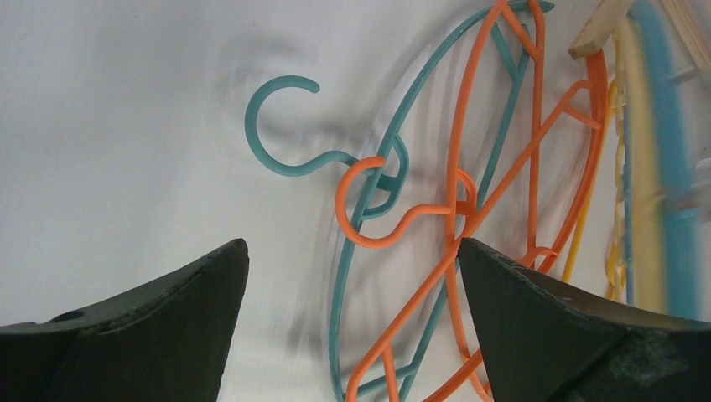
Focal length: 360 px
Q1. If I'm looking through this camera, how far away is the spot at pixel (x=277, y=383)? Roughly is fine.
A1. 10 inches

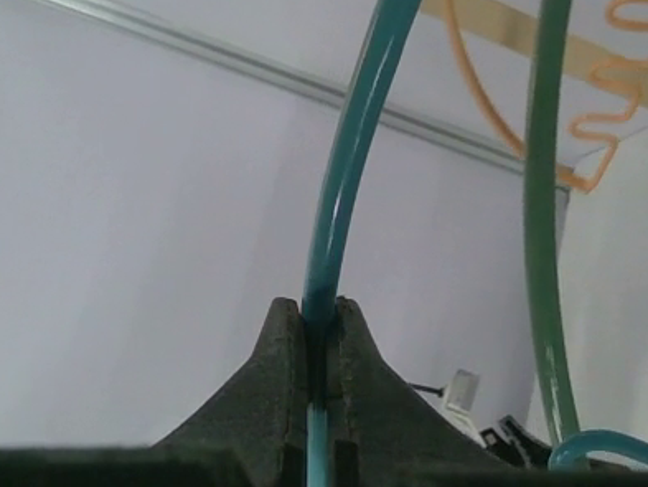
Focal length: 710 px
Q2. If I'm looking through this camera, how far away is the spot at pixel (x=236, y=253)? Roughly is fine.
A2. 41 inches

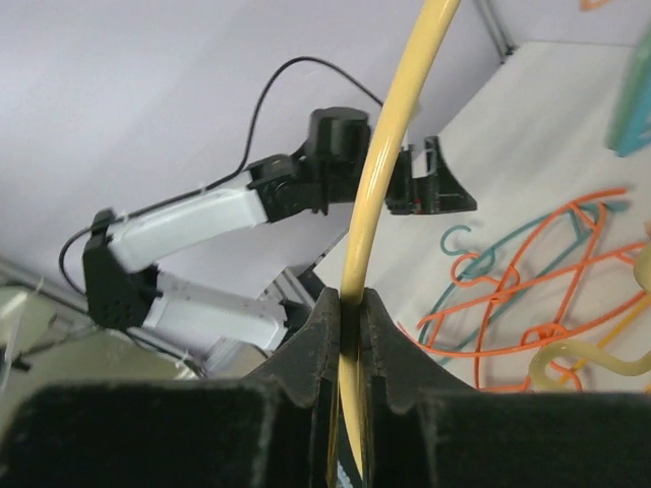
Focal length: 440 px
Q3. If I'm looking through this camera, how far away is the spot at pixel (x=265, y=118)? Roughly is fine.
A3. 34 inches

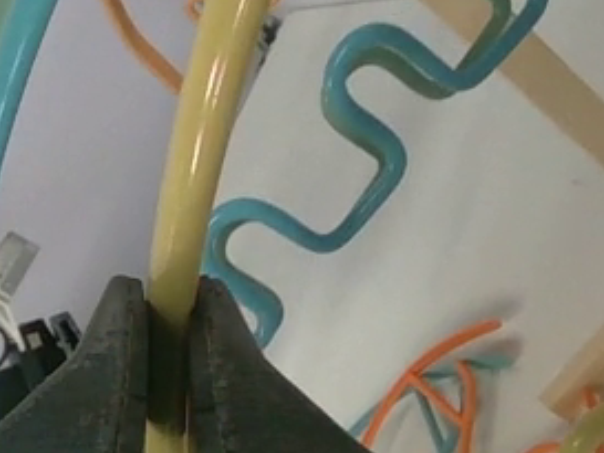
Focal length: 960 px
Q4. If I'm looking through this camera, how far away is the spot at pixel (x=439, y=122)? Roughly is fine.
A4. 32 inches

